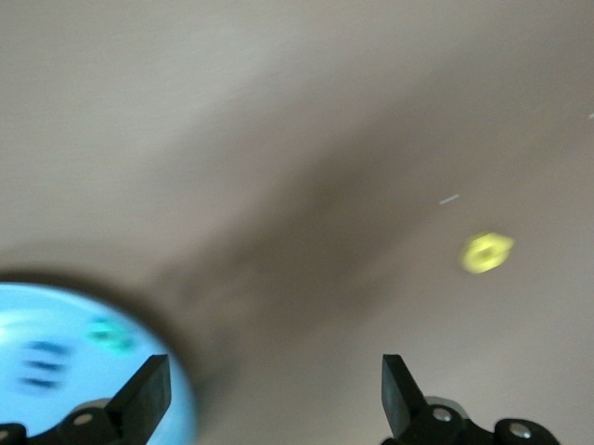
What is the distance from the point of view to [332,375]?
0.273m

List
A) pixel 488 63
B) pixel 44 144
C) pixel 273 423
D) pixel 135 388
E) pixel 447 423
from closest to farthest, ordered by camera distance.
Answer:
pixel 447 423 → pixel 135 388 → pixel 44 144 → pixel 488 63 → pixel 273 423

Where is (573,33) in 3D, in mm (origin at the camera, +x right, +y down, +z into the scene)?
(170, -120, 223)

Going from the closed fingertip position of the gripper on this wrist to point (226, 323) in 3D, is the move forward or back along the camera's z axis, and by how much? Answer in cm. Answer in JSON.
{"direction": "forward", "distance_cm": 8.3}

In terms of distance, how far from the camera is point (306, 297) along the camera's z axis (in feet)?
0.822

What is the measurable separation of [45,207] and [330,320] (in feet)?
0.641

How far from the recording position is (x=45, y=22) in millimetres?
184

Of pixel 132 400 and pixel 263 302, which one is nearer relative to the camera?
pixel 132 400

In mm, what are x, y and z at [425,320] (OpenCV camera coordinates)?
(95, 71, 270)

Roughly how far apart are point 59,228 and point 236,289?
113 millimetres

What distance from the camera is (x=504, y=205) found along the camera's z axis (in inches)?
9.88

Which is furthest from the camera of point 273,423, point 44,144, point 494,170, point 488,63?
point 273,423

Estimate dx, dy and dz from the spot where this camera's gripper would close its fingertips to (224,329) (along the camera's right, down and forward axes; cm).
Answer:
(-4.2, 0.9, 8.4)

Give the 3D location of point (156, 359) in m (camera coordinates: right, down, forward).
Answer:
(-0.057, 0.053, 0.142)

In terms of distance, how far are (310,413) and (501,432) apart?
0.690ft

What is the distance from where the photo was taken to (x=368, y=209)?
238mm

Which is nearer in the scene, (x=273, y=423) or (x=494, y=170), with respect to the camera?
(x=494, y=170)

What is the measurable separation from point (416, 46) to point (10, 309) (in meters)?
0.287

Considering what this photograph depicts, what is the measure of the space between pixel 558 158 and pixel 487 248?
0.077 meters

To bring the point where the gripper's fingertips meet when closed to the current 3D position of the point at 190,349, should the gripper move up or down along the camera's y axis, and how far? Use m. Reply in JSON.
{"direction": "down", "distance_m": 0.023}

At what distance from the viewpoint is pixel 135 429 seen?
4.64 inches

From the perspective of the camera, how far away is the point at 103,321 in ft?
0.715

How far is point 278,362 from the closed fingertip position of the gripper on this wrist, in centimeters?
10.6

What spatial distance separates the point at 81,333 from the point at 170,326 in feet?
0.175

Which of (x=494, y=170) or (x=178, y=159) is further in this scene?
(x=494, y=170)

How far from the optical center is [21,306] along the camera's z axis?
0.211m

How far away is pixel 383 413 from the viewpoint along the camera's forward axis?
0.291 meters
